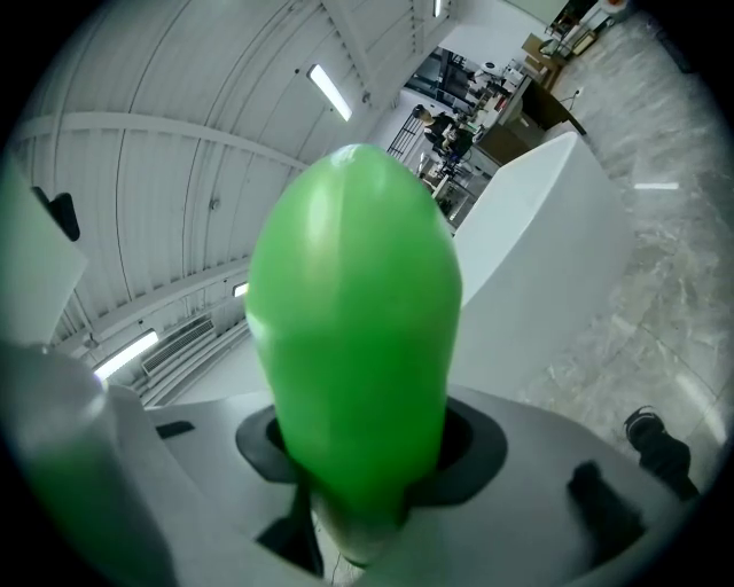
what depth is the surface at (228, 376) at That's 233.9 centimetres.
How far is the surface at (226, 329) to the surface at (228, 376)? Close to 106.1 centimetres.
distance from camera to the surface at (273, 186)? I'd estimate 222.6 centimetres.
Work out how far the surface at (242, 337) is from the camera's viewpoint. Somewhere near 302.2 centimetres.
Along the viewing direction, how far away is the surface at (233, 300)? Its depth is about 280.0 centimetres.
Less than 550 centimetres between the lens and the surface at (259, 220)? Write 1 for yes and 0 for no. 1
